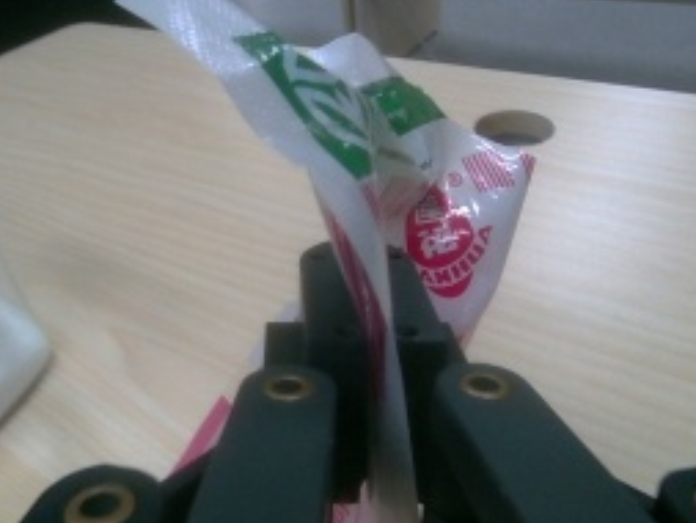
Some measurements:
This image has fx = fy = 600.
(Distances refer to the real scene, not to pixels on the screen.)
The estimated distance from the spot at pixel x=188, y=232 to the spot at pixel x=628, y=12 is 227 centimetres.
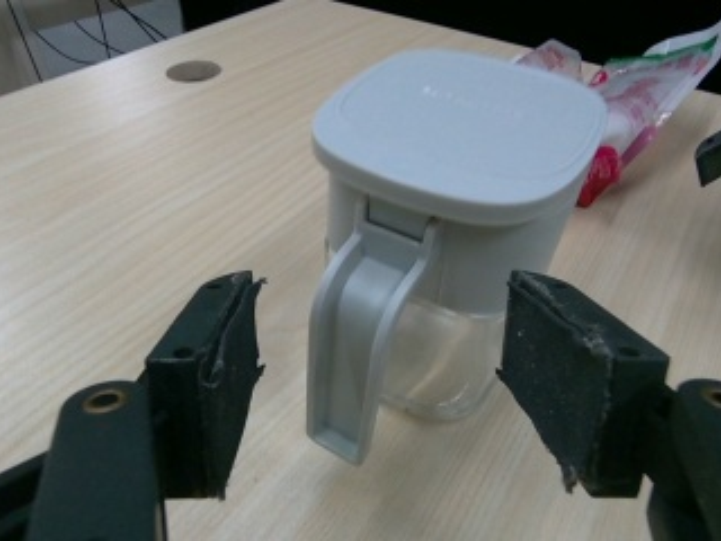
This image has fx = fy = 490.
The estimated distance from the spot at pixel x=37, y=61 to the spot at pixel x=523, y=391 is 179 centimetres.
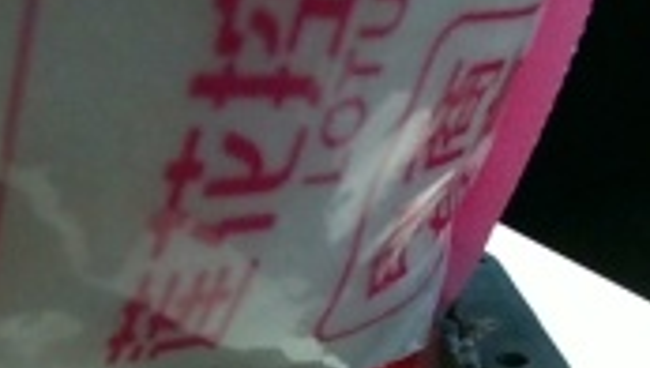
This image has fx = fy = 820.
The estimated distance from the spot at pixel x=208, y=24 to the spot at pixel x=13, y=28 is 1 centimetre.
